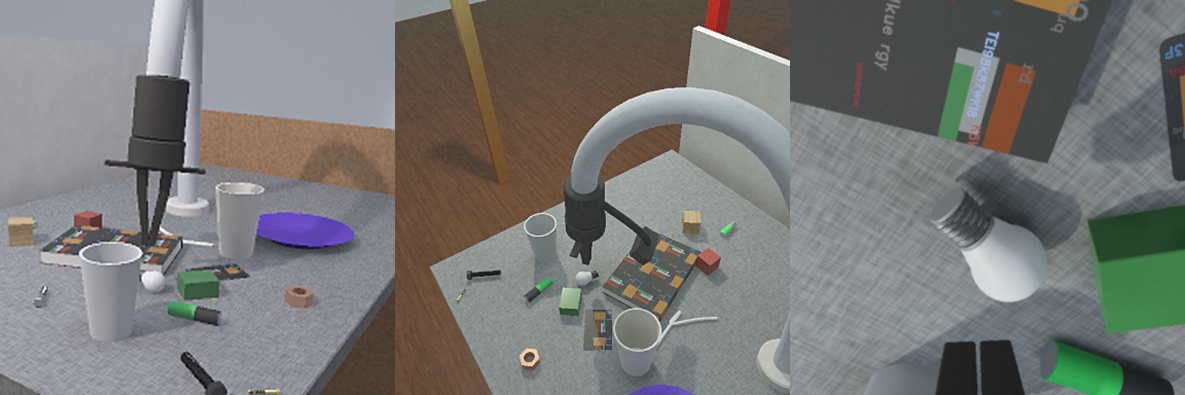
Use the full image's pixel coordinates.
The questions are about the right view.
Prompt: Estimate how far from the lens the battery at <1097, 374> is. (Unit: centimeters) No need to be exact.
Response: Roughly 21 centimeters.

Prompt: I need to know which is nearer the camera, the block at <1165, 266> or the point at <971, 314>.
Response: Going with the block at <1165, 266>.

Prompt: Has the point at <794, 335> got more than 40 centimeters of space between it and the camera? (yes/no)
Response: No

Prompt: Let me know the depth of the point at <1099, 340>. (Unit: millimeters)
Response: Estimated at 223 millimeters.

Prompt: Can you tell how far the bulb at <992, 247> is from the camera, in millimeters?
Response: Around 162 millimeters.

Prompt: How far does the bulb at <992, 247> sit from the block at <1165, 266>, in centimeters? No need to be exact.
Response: 6 centimeters or so.

